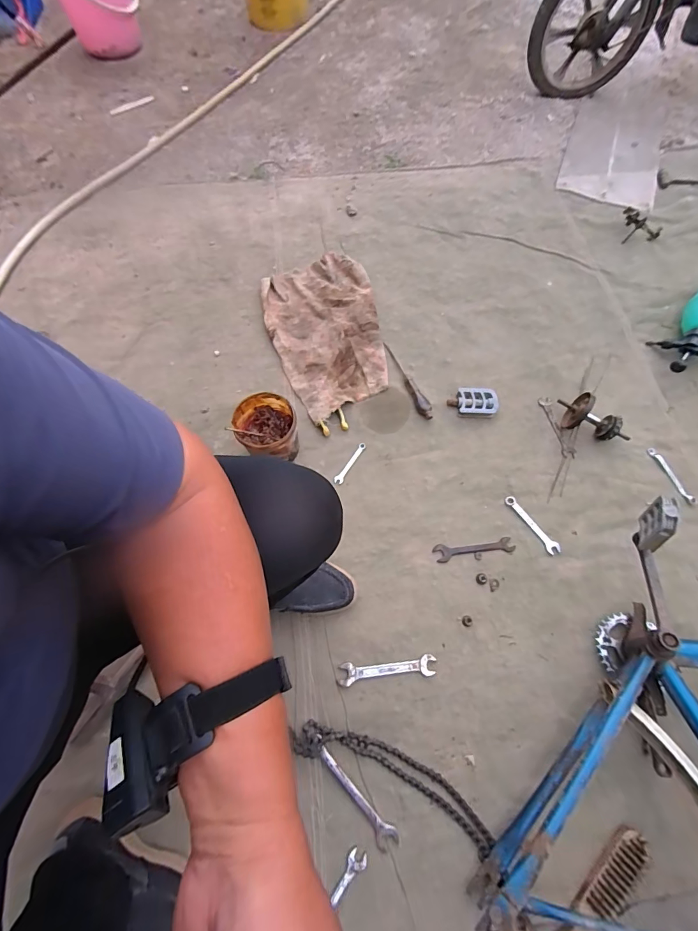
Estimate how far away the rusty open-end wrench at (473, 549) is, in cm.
79.8
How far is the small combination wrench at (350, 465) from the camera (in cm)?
86.7
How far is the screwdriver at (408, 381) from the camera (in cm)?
93.4
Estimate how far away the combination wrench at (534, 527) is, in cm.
81.1
